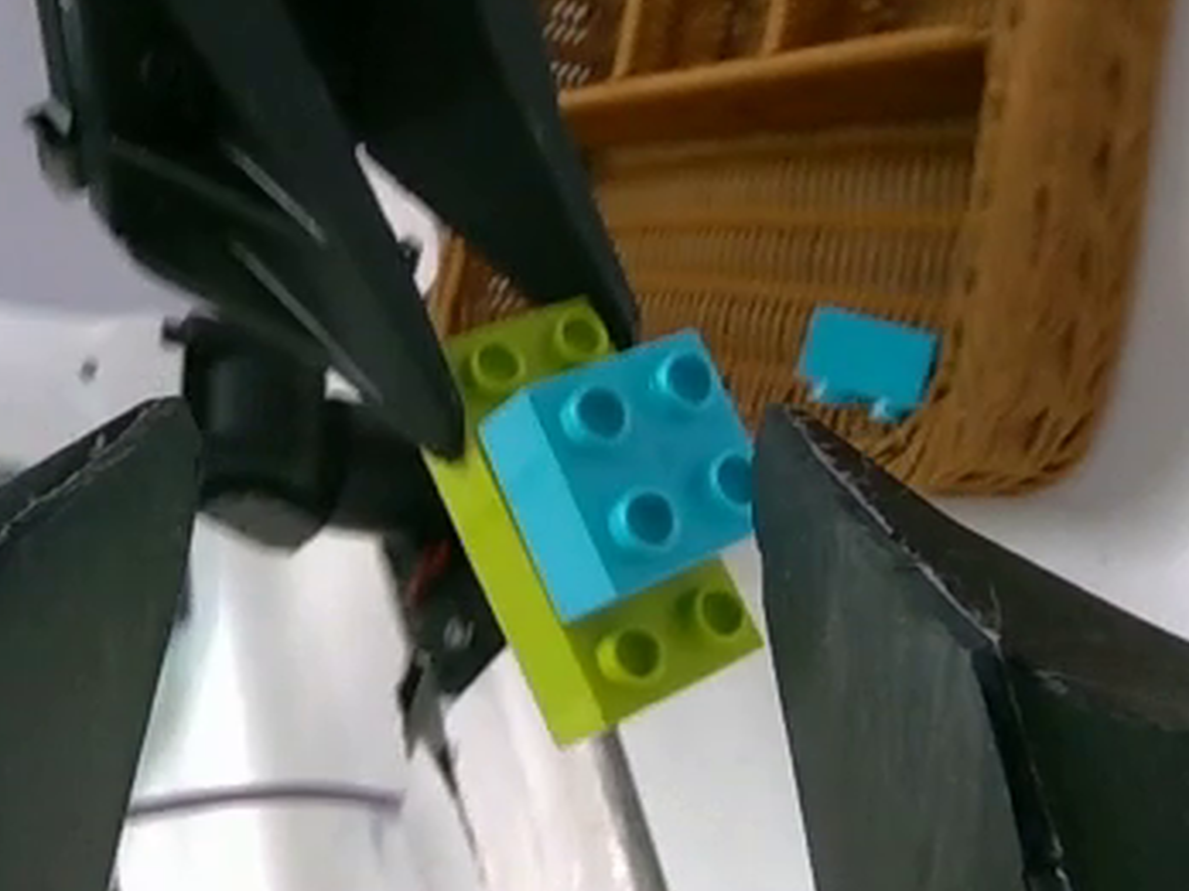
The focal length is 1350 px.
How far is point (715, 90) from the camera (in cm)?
44.6
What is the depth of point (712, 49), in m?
0.515
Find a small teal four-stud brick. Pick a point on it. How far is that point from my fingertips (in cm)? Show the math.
Where the fingertips would meet: at (470, 425), depth ≈ 14.9 cm
Small teal four-stud brick: at (616, 455), depth ≈ 18.8 cm
Forward = object depth - fingertip depth = 18.8 - 14.9 = 3.9 cm
Right of the fingertips ≈ 1.9 cm
Down from the fingertips ≈ 0.9 cm
Straight-line distance = √(forward² + right² + down²) = √(3.9² + 1.9² + 0.9²) = 4.4 cm
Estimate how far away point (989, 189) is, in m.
0.331
